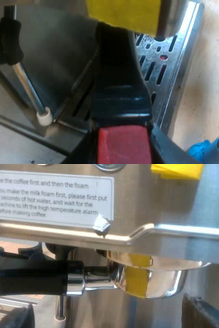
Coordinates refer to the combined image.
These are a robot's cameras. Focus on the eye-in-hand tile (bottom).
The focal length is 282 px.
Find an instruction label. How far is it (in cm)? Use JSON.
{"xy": [45, 196], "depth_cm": 14.5}
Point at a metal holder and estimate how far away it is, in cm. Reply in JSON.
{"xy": [164, 283], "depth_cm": 18.6}
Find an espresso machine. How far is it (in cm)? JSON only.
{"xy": [171, 238], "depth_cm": 13.8}
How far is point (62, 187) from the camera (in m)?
0.141
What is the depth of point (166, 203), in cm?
13.2
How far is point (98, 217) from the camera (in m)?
0.143
